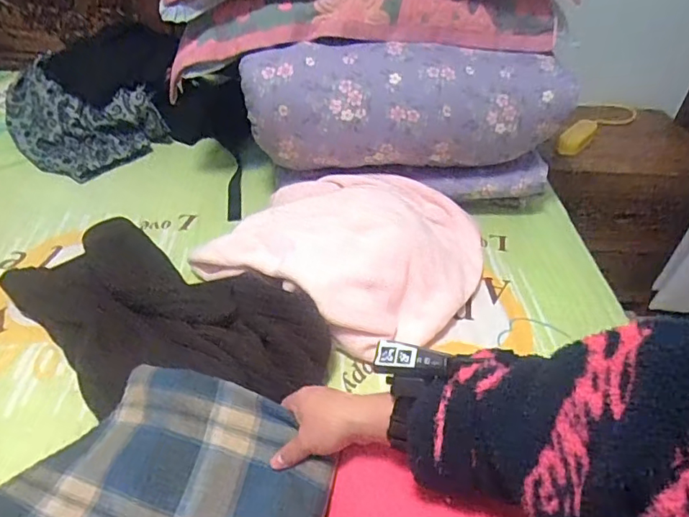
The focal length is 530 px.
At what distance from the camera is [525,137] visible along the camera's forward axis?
90.6 centimetres

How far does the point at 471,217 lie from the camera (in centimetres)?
95.0

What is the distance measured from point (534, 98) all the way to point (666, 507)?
28.97 inches

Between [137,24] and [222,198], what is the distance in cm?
54.2

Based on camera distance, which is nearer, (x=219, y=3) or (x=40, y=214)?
(x=219, y=3)

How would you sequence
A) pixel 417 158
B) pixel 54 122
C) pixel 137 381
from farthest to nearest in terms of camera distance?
pixel 54 122 → pixel 417 158 → pixel 137 381

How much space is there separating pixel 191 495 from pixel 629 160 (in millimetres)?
1146

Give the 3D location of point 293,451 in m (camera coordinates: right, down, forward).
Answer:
(-0.050, 0.189, 0.520)

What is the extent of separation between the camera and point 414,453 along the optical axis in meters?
0.433

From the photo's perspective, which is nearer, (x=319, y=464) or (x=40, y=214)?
(x=319, y=464)

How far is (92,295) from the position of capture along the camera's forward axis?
74.7 cm

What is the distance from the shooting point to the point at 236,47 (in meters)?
0.848

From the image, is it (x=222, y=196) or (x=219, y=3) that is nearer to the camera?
(x=219, y=3)

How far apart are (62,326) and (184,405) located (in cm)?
26.6

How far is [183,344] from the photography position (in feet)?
2.257

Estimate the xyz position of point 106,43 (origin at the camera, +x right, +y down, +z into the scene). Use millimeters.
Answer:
(-552, -499, 1233)

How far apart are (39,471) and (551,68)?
92.5 centimetres

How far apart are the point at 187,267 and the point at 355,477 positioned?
0.453 metres

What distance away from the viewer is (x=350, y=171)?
917 mm

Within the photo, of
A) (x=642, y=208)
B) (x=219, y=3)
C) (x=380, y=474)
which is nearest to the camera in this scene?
(x=380, y=474)

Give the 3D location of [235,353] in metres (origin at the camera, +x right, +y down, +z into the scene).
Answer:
(-0.131, 0.114, 0.638)

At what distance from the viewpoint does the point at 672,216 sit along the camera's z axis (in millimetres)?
1271

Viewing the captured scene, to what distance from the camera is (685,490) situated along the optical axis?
250mm
